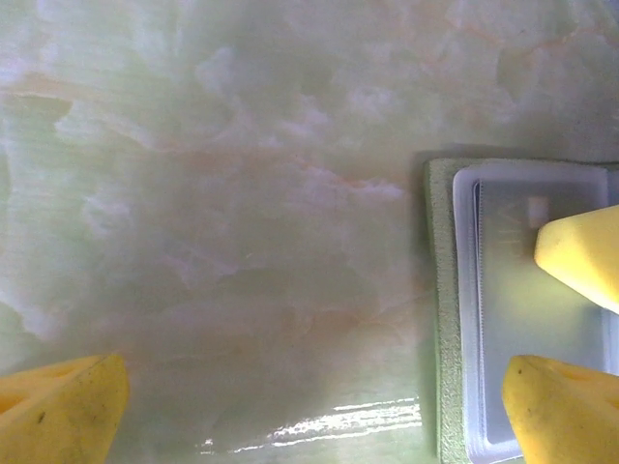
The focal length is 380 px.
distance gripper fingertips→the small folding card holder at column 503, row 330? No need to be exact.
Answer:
Approx. 3 inches
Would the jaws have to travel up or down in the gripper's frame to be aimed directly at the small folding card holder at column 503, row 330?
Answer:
Down
